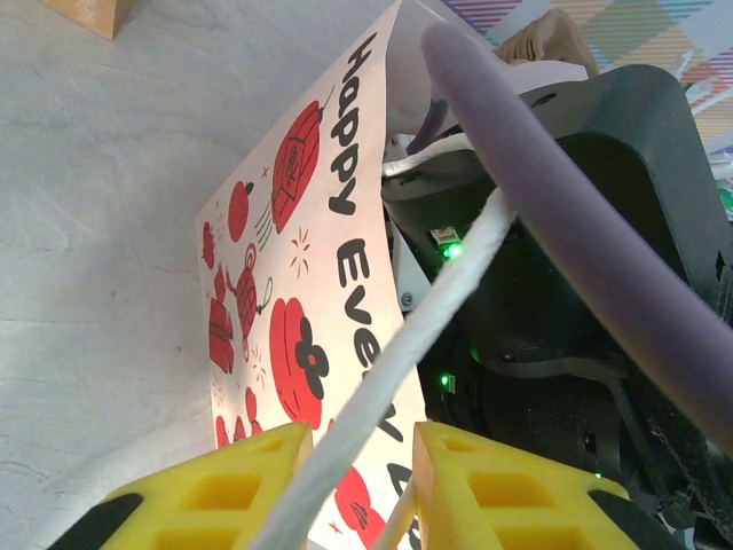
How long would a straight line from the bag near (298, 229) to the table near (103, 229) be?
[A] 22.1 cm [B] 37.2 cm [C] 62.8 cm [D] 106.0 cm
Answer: [A] 22.1 cm
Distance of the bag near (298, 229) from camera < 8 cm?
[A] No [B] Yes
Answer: [A] No
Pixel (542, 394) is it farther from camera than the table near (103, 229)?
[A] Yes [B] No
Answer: [B] No
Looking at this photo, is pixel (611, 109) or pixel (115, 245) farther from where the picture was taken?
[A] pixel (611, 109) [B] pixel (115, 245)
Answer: [B] pixel (115, 245)
